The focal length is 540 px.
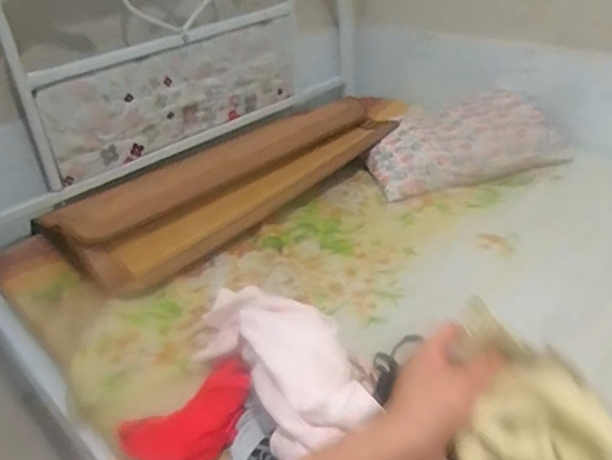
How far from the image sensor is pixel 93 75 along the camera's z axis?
113.2 centimetres

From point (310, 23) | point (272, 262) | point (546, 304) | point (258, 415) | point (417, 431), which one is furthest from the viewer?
point (310, 23)

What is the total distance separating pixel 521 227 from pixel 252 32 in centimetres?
81.6

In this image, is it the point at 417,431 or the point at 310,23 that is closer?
the point at 417,431

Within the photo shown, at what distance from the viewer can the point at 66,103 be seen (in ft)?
3.623

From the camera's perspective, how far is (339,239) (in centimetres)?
107.5

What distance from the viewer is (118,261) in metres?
1.007

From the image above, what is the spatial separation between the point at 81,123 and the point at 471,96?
95.6cm

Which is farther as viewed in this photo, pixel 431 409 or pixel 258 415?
pixel 258 415

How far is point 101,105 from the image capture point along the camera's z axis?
1165 mm

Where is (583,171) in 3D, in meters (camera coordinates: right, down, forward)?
(0.673, -0.141, 1.299)

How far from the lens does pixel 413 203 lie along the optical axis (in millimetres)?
1173

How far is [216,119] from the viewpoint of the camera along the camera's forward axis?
1417 millimetres

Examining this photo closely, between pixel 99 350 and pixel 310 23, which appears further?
pixel 310 23

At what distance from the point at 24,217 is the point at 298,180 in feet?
1.973

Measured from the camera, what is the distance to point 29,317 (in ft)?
3.320

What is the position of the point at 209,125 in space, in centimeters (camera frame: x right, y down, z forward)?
(-25.3, -27.3, 140.6)

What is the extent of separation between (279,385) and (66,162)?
0.820 m

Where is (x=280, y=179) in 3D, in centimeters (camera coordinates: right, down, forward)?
(-5.7, -11.6, 122.5)

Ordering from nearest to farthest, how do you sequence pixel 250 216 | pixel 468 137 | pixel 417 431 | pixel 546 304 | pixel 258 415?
1. pixel 417 431
2. pixel 258 415
3. pixel 546 304
4. pixel 250 216
5. pixel 468 137

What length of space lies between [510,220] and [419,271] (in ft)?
0.907

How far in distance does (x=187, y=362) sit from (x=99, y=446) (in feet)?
0.554

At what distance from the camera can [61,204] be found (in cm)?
118.7
